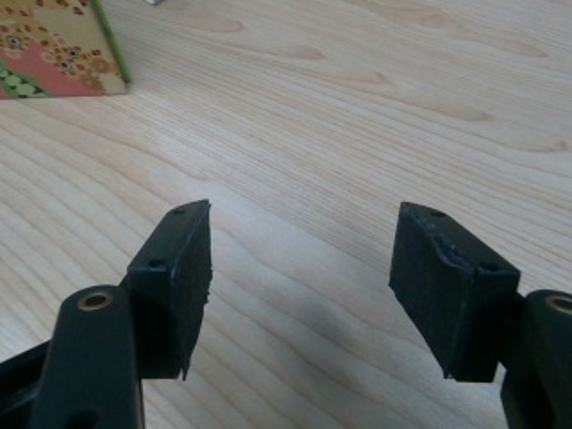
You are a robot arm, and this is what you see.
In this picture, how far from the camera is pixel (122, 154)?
16.6 cm
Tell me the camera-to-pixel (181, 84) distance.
19.0 cm
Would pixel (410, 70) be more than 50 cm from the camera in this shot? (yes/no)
no
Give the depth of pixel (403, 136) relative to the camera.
17.2 cm
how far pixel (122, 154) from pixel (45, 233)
4.5 cm
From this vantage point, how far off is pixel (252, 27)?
21.4 cm
